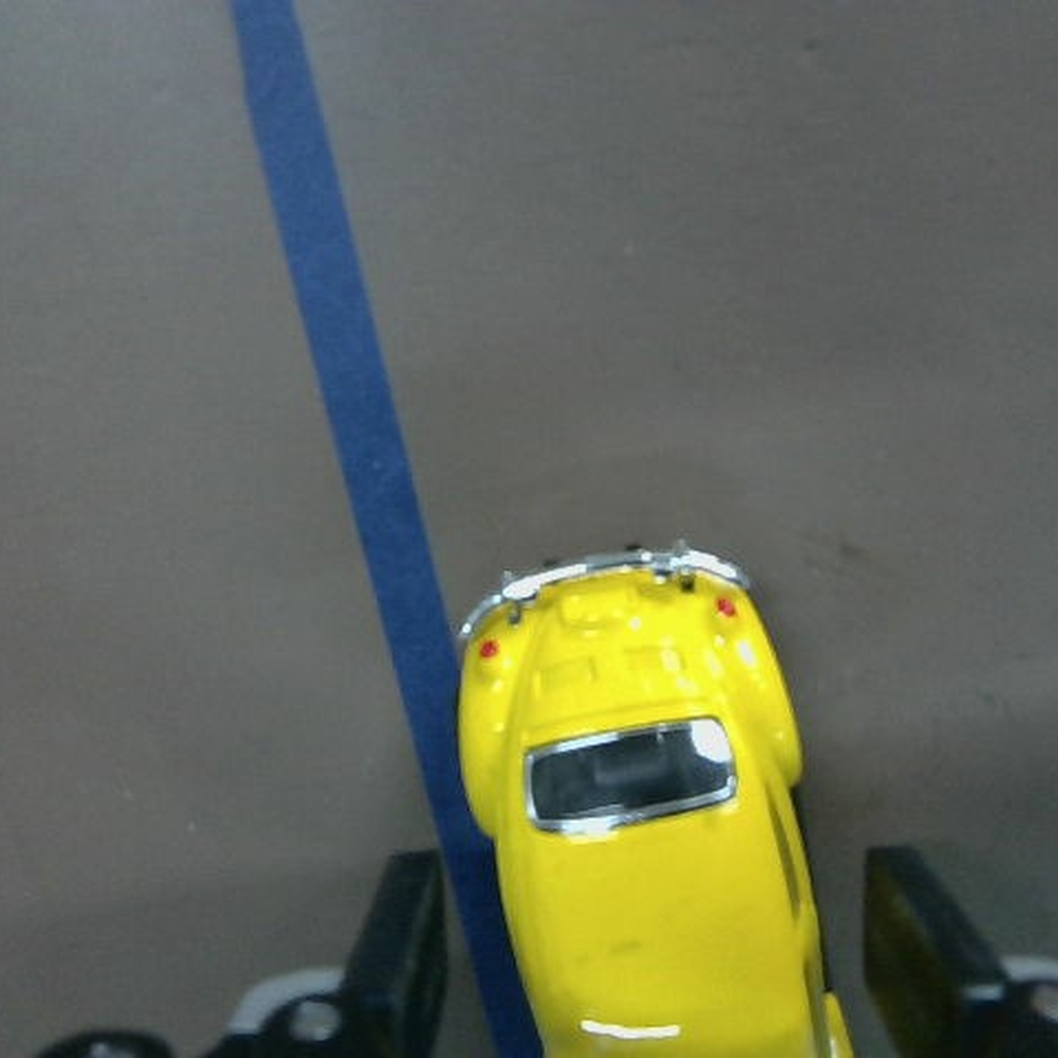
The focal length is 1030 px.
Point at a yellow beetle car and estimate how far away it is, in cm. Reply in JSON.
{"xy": [627, 721], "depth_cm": 12.8}
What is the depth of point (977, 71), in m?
0.139
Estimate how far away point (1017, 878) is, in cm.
16.3
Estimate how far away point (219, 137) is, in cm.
14.4
